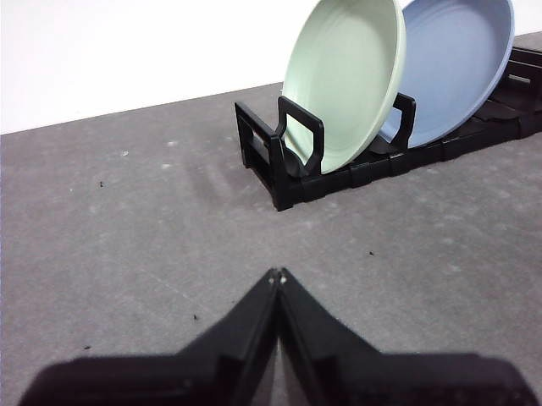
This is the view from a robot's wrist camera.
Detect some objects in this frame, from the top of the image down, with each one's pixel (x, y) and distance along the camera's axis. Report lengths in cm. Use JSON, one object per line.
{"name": "blue plate", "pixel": [458, 52], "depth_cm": 41.7}
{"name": "light green plate", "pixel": [345, 65], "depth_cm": 40.5}
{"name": "black dish rack", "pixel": [513, 111], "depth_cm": 46.4}

